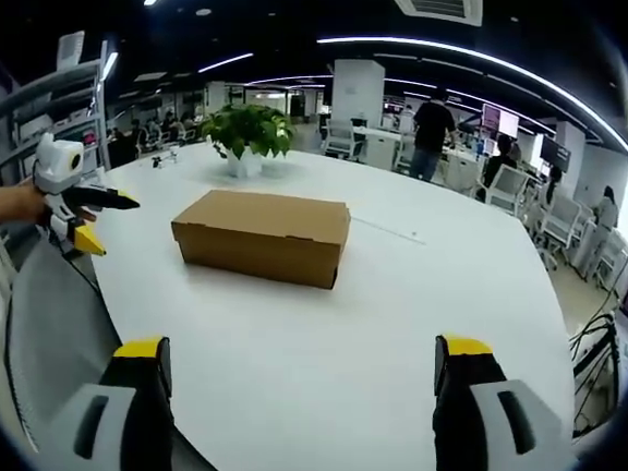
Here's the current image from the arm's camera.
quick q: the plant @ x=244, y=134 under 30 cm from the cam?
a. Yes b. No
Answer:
b. No
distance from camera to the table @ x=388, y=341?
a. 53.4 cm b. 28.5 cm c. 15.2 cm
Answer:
b. 28.5 cm
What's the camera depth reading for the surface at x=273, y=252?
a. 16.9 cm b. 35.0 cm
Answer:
b. 35.0 cm
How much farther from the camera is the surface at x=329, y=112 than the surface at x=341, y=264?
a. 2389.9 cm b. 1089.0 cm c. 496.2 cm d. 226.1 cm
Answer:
c. 496.2 cm
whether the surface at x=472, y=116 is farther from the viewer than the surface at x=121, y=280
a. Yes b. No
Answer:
a. Yes
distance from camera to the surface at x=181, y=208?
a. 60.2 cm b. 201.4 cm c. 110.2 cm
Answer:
a. 60.2 cm
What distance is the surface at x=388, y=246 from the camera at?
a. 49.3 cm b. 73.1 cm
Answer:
a. 49.3 cm
